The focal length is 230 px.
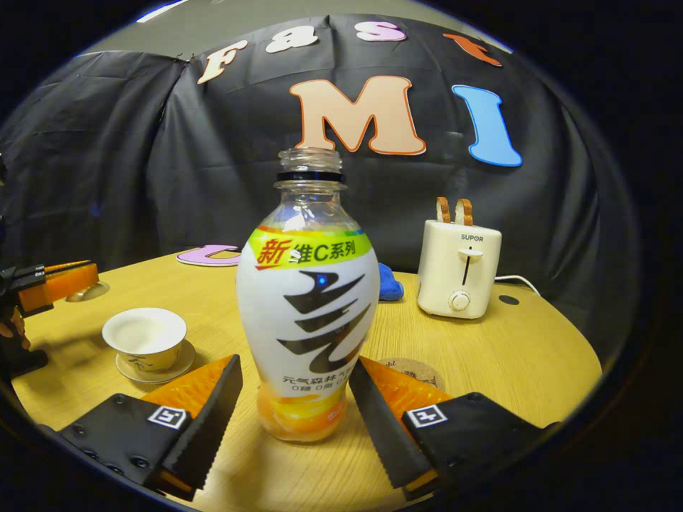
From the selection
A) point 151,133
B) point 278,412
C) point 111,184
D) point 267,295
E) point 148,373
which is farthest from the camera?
point 151,133

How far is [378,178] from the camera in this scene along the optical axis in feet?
2.06

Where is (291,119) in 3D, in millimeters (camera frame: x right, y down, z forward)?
(-144, -531, 634)

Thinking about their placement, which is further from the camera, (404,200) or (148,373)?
(404,200)

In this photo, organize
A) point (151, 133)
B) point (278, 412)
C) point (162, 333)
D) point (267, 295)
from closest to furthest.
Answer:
point (267, 295)
point (278, 412)
point (162, 333)
point (151, 133)

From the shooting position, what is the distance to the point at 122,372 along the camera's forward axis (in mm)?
115

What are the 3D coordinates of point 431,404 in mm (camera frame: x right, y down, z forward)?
(47, 77, 79)

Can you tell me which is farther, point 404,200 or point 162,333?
point 404,200

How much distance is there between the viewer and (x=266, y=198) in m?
0.73

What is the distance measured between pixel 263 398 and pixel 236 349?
0.16m

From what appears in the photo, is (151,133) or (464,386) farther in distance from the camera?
(151,133)

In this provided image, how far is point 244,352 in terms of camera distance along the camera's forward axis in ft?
0.77

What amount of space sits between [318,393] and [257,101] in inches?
38.63

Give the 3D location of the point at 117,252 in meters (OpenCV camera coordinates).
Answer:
(-1.028, -0.029, 0.668)

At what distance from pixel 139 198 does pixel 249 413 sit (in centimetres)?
120.5

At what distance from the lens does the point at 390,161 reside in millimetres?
602

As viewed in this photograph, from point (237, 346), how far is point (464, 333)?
340mm

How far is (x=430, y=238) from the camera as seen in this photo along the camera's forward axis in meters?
0.38

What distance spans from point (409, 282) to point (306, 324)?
0.53 meters

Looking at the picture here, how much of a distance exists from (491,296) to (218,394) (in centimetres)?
60.1

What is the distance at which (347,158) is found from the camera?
2.088ft

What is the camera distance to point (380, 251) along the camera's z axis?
676 mm

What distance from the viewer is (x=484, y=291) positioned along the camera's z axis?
33.1 cm
